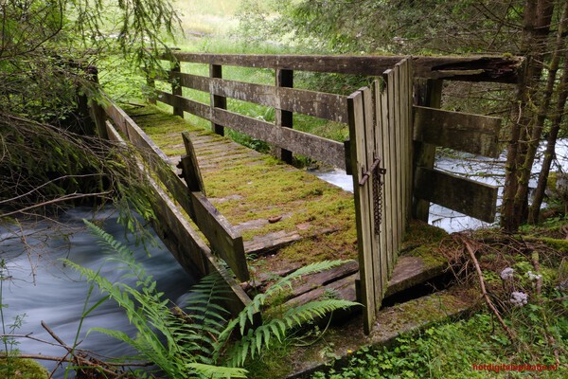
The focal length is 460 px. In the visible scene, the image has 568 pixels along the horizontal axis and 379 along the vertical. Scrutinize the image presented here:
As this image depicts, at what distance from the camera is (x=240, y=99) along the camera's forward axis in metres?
6.93

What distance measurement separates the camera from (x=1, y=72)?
3.30m

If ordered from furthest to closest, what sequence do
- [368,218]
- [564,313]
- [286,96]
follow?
1. [286,96]
2. [564,313]
3. [368,218]

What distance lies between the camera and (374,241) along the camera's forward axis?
113 inches

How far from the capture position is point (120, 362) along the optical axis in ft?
10.0

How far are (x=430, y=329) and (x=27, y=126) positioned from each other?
10.6 ft

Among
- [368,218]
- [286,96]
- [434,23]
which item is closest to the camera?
[368,218]

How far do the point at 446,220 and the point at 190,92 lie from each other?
33.0 ft

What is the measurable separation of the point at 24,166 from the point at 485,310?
143 inches

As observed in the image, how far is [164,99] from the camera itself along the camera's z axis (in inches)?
417

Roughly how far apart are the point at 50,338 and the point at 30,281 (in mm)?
1273

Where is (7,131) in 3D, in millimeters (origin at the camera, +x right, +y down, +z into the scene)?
(-2009, -422, 3320)

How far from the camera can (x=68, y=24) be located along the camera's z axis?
5.94 m

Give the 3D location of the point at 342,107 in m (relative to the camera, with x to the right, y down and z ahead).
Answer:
(0.60, -0.85, 4.75)

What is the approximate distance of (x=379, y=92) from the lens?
2.83m

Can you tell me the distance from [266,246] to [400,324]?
4.20 feet

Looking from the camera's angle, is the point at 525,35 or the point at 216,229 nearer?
the point at 216,229

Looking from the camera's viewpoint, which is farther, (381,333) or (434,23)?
(434,23)

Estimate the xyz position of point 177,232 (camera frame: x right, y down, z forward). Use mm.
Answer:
(-1007, 407, 4328)

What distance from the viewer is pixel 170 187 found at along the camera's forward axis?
4004 mm

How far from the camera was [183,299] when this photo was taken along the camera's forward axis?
183 inches

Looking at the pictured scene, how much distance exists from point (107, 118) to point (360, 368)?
5.75 m

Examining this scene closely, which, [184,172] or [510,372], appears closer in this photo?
[510,372]
